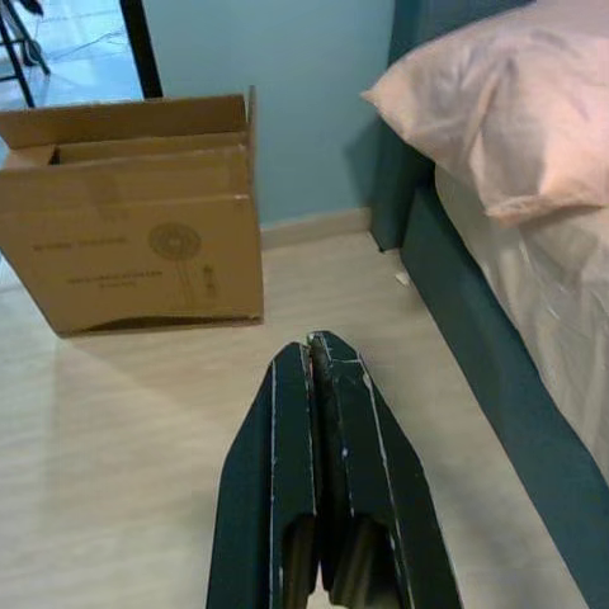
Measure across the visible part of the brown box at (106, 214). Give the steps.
True span ≈ 40.7 cm
Edges: (99, 106), (114, 329)
Span in pixels = √((114 - 99)² + (329 - 106)²) = 224 px
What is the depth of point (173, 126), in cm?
87.3
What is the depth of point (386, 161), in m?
1.004
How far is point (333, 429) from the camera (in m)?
0.077
